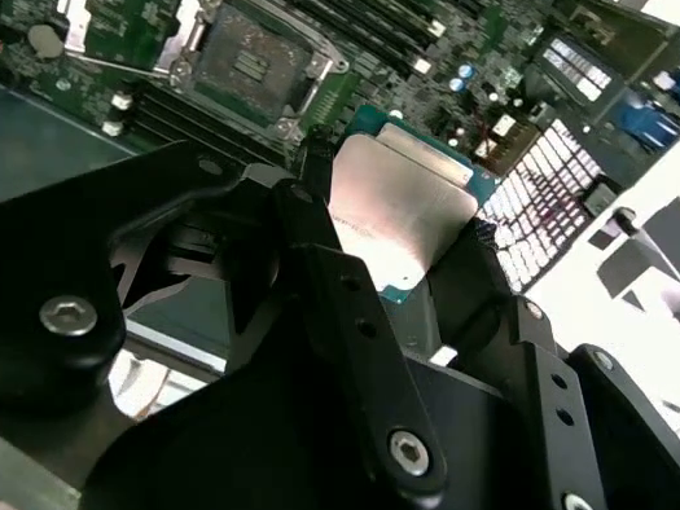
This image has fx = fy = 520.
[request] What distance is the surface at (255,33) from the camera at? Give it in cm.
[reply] 30.1 cm
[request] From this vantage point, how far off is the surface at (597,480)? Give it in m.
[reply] 0.074 m
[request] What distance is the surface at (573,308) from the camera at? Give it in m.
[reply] 0.433 m
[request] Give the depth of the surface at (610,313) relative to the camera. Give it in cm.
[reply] 43.5 cm
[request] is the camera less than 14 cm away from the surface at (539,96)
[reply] no
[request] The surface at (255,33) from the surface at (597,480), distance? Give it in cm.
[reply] 29.3 cm
